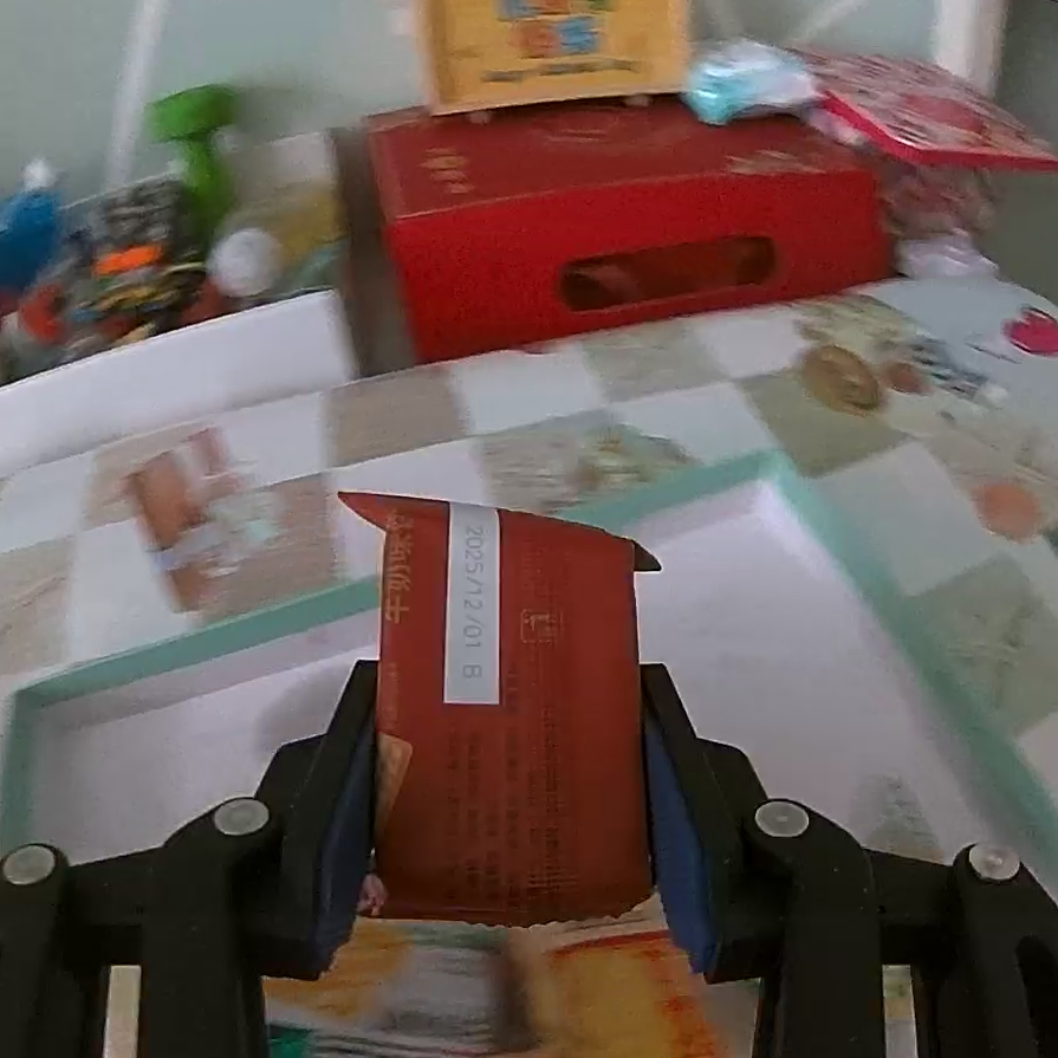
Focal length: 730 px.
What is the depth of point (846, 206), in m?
0.425
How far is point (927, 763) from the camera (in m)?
0.190
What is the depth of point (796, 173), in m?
0.412
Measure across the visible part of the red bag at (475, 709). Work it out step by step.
Physical size ≈ 3.9 cm
Edges: (377, 707), (640, 713)
Size in the image = √((640 - 377)² + (713 - 707)²) = 263 px
